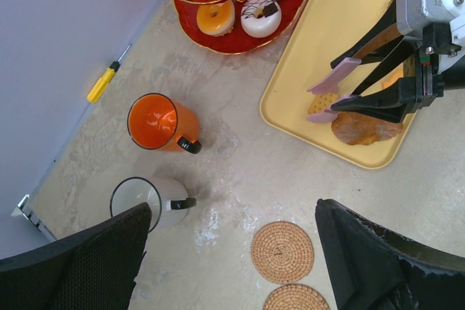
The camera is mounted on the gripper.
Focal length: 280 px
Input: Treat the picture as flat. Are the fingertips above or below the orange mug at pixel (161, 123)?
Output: below
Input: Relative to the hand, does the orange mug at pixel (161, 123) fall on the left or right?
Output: left
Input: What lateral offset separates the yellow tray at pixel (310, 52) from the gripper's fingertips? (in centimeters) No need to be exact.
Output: 10 centimeters to the right
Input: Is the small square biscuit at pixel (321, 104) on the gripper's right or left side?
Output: right
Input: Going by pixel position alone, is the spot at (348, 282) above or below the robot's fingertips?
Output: below
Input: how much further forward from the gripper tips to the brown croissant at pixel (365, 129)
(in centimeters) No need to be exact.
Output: 22 centimeters
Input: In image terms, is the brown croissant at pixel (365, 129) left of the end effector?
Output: nope
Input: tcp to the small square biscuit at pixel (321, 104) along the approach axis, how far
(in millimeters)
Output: 273 millimeters
